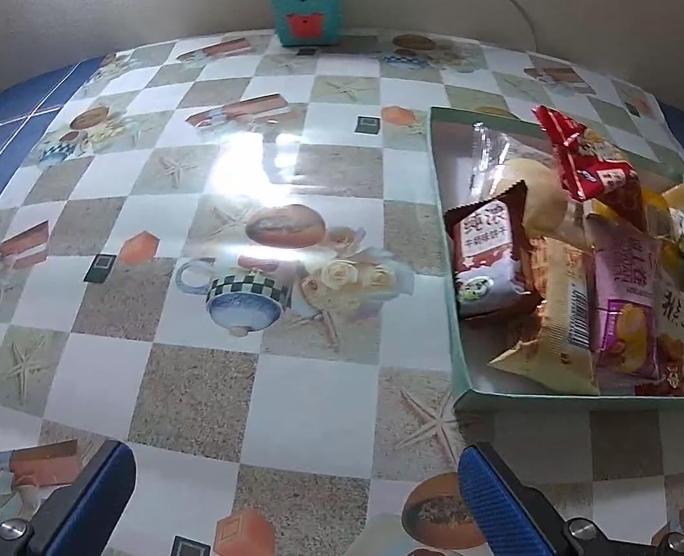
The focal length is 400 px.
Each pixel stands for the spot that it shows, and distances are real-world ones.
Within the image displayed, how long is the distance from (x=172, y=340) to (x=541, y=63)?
51.5 cm

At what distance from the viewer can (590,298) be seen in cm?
20.6

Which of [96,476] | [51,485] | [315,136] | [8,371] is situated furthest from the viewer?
[315,136]

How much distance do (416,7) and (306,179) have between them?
0.332 metres

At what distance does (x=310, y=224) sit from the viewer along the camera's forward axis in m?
0.259

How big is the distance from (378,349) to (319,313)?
0.039 metres

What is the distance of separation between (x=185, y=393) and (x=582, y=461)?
0.223m

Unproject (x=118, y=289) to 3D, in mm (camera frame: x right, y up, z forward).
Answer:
(-143, -4, 229)

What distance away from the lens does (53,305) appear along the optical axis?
22.2 cm

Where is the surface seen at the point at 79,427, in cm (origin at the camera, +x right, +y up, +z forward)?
(-14.7, -8.1, 17.8)

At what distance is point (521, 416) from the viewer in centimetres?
19.0

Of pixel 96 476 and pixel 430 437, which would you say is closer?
pixel 96 476

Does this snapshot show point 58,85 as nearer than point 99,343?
No

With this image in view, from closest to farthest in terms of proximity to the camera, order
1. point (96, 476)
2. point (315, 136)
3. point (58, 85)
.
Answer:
1. point (96, 476)
2. point (315, 136)
3. point (58, 85)

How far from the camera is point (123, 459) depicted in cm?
8.7

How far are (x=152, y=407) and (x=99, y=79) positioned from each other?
17.88 inches

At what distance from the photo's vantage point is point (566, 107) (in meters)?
0.369

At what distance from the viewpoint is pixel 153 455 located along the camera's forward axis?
0.173 meters

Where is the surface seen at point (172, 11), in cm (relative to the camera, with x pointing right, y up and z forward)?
(-21.0, 37.3, 42.0)

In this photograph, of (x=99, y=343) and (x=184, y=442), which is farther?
(x=99, y=343)

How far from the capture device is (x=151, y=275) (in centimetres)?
23.5

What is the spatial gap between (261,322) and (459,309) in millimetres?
108

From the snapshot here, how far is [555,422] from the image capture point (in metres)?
0.188
